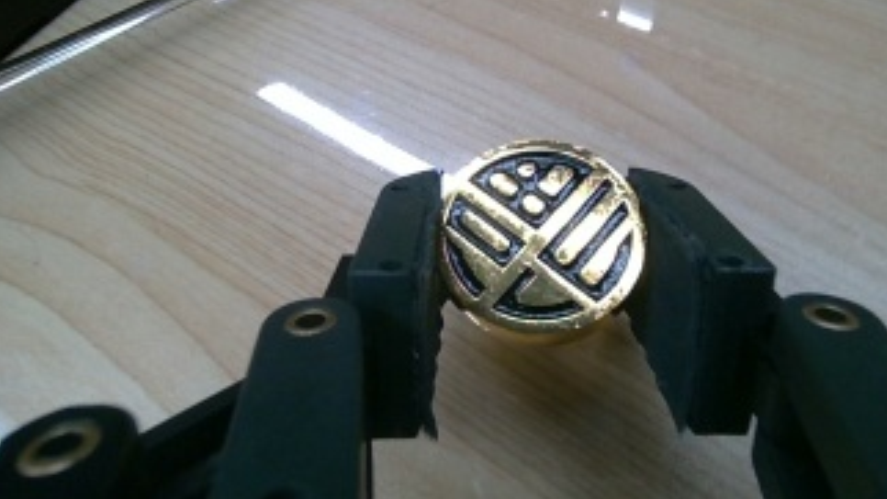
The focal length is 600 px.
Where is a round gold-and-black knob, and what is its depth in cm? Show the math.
Pixel: (541, 243)
Edges: (444, 241), (645, 241)
Size in the image = 645 − 444 = 201 px
True size ≈ 2.7 cm
Depth = focal length × true size / size in the image = 600 × 2.7 / 201 = 8.1 cm
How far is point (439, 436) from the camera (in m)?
0.109
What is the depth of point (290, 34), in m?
0.166
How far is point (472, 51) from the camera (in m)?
0.156
